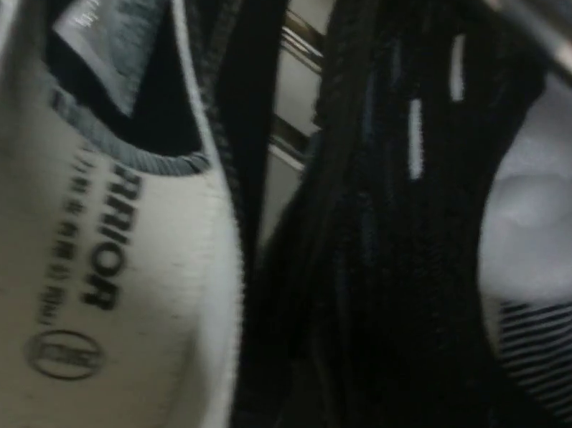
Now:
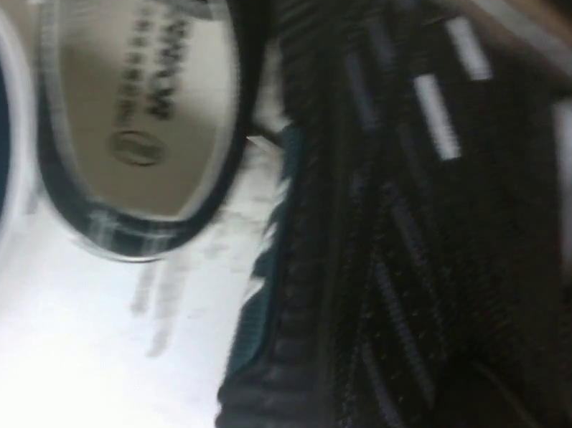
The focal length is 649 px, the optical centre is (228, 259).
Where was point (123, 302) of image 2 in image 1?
out of view
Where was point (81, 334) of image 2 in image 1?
out of view
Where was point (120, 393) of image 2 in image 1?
out of view
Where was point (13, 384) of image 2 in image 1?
out of view
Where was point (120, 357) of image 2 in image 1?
out of view
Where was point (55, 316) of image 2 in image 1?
out of view
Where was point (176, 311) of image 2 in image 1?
out of view
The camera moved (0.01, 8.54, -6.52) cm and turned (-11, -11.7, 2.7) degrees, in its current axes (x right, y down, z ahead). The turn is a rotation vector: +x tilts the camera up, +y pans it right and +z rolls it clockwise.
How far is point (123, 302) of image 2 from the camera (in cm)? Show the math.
Match in image 1: out of view, so can't triangulate
Depth ≈ 31.1 cm
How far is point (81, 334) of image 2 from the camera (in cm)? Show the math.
Match in image 1: out of view, so can't triangulate
Depth ≈ 30.6 cm
